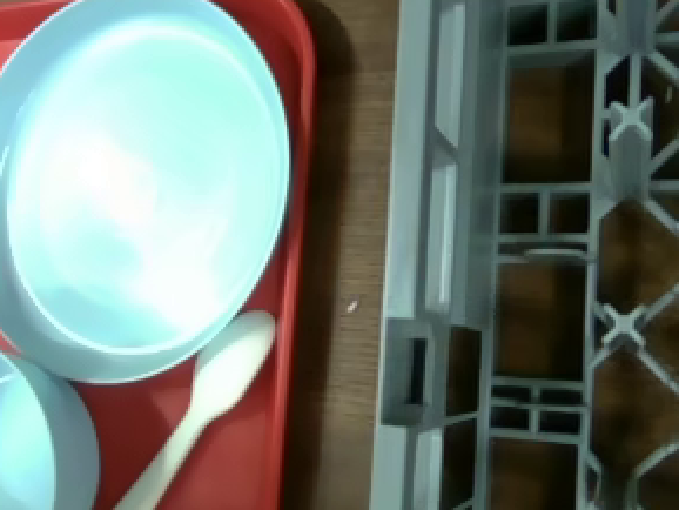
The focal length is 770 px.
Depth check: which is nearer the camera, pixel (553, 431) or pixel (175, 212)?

Pixel (553, 431)

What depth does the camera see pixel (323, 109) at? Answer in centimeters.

Approx. 33.9 cm

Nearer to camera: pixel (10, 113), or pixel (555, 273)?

Pixel (555, 273)

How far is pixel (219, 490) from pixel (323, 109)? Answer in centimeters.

Approx. 17.3 cm

